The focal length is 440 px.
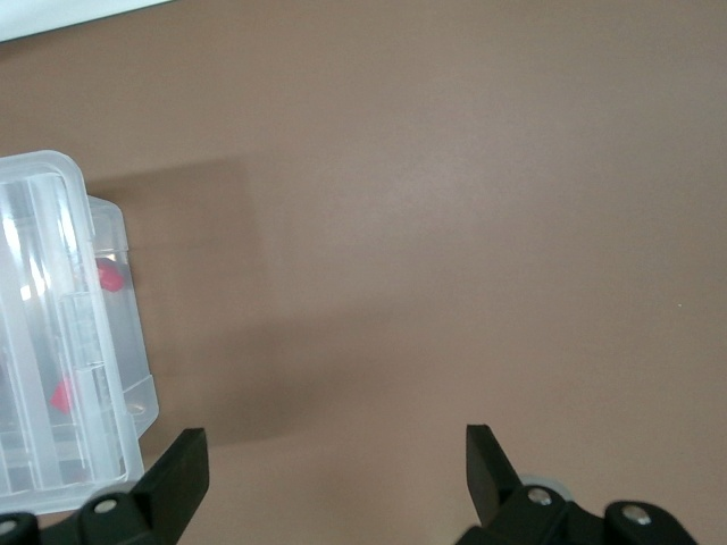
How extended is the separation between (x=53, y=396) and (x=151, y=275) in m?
0.20

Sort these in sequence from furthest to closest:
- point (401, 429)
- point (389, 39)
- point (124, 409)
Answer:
point (401, 429) > point (389, 39) > point (124, 409)

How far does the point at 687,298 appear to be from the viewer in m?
0.62

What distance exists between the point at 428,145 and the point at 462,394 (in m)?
0.36

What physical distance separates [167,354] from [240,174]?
28.8 cm

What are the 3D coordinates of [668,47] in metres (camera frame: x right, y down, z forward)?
(0.412, -0.310, 0.594)

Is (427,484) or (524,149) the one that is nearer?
(524,149)

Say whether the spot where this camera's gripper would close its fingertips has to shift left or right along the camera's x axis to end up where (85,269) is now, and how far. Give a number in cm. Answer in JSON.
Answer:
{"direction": "left", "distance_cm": 29.6}

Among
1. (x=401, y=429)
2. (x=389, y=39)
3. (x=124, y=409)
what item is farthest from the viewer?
(x=401, y=429)

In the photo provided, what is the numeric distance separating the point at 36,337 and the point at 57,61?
40.2 centimetres

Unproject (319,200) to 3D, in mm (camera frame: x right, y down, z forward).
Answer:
(-66, -105, 627)

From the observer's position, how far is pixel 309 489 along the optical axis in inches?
26.05

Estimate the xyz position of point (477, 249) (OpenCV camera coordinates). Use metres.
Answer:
(0.158, -0.036, 0.625)

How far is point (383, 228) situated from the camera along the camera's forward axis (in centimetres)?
62.7

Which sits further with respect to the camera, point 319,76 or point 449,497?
point 449,497

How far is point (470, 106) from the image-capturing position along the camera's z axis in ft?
2.00

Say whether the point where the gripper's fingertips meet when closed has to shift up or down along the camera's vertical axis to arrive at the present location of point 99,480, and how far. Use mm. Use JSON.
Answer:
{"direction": "down", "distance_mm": 178}

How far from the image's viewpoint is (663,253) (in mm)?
617

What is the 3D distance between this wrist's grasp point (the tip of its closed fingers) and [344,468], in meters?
0.55

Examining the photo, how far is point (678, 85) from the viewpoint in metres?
0.60

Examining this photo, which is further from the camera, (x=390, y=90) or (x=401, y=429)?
(x=401, y=429)

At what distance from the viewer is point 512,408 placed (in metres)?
0.64

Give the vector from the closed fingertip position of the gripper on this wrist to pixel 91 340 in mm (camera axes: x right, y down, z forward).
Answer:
(-298, 14, 325)

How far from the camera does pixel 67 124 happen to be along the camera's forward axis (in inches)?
24.73

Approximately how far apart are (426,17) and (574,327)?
1.583ft

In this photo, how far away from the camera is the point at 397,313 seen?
63.7 cm

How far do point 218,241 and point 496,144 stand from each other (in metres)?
0.42
